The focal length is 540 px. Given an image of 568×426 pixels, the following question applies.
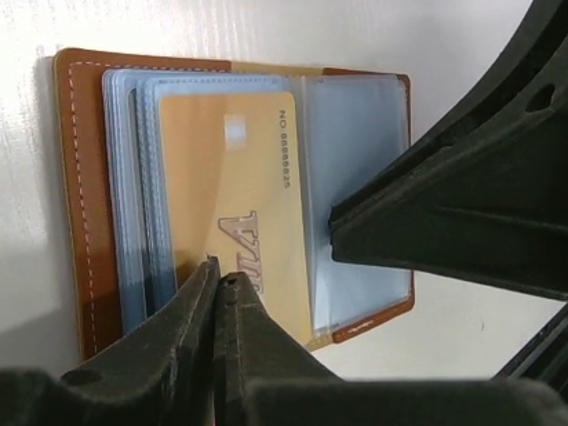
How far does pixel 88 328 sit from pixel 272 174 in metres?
0.072

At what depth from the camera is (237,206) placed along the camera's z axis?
161mm

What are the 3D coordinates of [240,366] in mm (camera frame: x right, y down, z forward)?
(-7, 24, 83)

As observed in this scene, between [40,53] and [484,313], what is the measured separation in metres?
0.274

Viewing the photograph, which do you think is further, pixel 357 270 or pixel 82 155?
pixel 357 270

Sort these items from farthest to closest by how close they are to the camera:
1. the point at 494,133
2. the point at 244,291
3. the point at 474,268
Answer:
1. the point at 474,268
2. the point at 494,133
3. the point at 244,291

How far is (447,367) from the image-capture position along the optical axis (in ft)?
0.947

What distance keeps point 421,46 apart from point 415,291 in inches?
4.56

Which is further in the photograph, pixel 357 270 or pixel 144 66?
pixel 357 270

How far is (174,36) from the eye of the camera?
0.160 metres

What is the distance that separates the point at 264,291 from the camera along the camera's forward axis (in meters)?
0.172

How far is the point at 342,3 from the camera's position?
0.217 meters

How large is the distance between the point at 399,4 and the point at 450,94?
58 millimetres

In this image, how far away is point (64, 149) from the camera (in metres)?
0.133

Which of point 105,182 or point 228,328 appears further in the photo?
point 105,182

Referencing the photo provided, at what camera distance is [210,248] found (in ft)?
0.506

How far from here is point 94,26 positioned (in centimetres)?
14.2

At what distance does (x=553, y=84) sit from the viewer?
15.9 cm

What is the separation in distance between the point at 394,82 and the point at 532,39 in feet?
0.195

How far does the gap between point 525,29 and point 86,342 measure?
16.8 centimetres

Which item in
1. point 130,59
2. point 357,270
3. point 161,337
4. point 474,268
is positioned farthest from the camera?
point 357,270

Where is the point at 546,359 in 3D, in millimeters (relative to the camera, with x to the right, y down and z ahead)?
(183, 103, 390)

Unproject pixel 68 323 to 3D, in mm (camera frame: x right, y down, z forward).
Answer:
(-57, 29, 138)
